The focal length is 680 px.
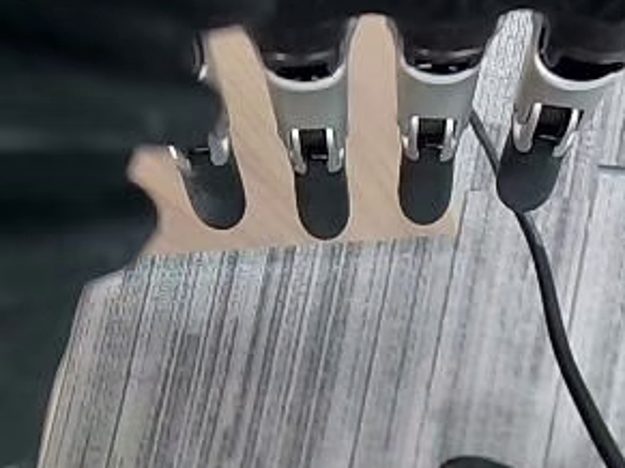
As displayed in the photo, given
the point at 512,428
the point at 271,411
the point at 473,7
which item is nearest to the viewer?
the point at 473,7

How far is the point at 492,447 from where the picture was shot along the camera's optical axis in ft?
1.980

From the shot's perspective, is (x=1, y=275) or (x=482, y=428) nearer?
(x=1, y=275)

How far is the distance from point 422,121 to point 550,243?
541 millimetres

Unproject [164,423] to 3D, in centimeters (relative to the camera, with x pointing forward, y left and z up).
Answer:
(69.6, 16.0, -20.2)

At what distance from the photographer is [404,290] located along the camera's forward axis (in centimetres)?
67.8

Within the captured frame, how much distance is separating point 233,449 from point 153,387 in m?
0.117

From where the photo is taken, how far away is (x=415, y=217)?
20.0cm

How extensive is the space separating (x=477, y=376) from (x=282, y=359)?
0.197 meters

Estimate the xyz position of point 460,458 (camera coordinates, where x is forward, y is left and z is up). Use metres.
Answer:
(0.602, -0.138, -0.207)

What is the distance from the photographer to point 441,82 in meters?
0.136

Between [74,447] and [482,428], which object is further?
[74,447]

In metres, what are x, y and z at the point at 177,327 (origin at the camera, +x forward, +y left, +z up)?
(0.732, 0.149, -0.102)

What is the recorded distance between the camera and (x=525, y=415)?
23.89 inches

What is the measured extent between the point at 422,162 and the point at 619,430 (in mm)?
513

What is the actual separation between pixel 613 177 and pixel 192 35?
66.2cm

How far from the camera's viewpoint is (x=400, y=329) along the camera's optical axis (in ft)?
2.184

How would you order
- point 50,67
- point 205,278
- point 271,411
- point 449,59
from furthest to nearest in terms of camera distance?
point 205,278, point 271,411, point 449,59, point 50,67

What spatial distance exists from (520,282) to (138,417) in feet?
1.377

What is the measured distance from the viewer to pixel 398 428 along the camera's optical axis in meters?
0.632

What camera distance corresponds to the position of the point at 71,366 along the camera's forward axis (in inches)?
29.58

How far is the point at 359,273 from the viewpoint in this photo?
2.289 feet

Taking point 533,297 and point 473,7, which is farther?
point 533,297
